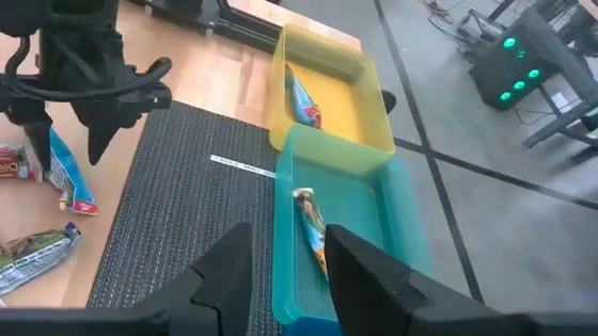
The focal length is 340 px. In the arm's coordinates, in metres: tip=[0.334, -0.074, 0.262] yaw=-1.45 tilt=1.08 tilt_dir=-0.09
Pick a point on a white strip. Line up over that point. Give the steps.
White strip: pixel (215, 158)
Going straight down, the gripper lands: below the picture
Gap right in the picture: about 0.024 m
Gap up in the picture: about 0.277 m
Picture right, in the arm's axes = (cos(yaw), sin(yaw)) = (cos(-1.45), sin(-1.45)) = (0.121, -0.993)
Picture up, in the arm's axes = (-sin(yaw), cos(yaw)) = (0.993, 0.121)
Move = gap right * picture right + gap up * picture up = 0.024 * (0.121, -0.993) + 0.277 * (0.993, 0.121) = (0.278, 0.010) m
New position = tip + move = (0.334, -0.074) + (0.278, 0.010) = (0.612, -0.064) m
Distance to move = sqrt(0.278^2 + 0.010^2) = 0.278 m
Lined up already (within 0.02 m)? 0.278 >= 0.02, so no
